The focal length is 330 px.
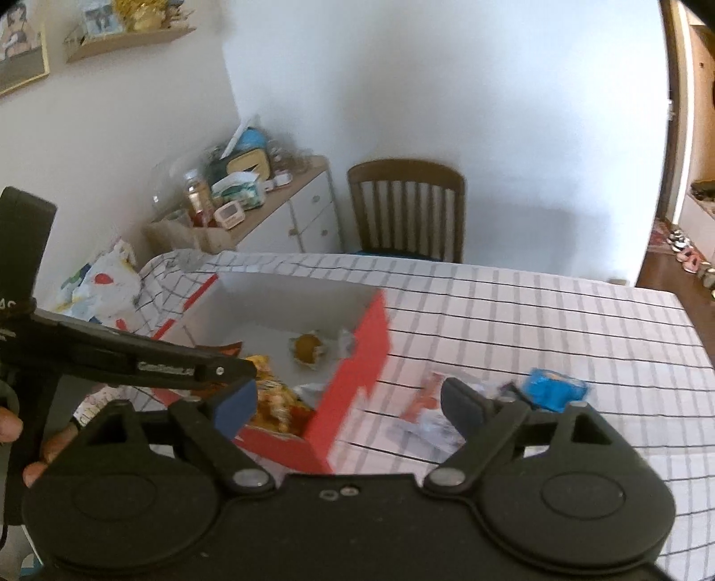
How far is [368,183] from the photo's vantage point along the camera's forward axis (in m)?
1.16

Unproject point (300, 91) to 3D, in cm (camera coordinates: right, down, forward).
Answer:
(-18.3, -76.9, 101.6)

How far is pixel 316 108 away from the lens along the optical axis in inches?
41.20

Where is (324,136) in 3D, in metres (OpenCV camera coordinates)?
(-0.097, -0.616, 1.112)

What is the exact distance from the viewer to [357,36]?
827mm

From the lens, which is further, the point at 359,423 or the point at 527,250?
the point at 527,250

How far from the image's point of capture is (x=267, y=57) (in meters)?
0.94

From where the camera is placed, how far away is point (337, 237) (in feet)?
4.32

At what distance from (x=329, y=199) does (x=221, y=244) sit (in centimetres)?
57.6

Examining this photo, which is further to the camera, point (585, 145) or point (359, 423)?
point (585, 145)

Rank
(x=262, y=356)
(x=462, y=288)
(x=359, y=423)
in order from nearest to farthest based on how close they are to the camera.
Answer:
(x=359, y=423) → (x=262, y=356) → (x=462, y=288)

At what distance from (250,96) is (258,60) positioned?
157 millimetres

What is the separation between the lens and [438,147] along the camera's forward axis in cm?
100.7

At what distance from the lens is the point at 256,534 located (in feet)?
0.14

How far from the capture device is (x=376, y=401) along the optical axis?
390 mm

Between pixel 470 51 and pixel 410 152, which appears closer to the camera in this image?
pixel 470 51

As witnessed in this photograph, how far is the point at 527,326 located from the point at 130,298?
0.74 metres

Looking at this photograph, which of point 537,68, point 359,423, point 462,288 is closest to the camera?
point 359,423

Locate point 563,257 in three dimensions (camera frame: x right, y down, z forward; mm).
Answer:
(808, -181, 1072)

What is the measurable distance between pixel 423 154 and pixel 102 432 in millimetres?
1162

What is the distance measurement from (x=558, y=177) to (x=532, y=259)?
343mm

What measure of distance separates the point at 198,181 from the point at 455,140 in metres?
0.80

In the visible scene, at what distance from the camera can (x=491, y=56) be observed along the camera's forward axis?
0.74 meters
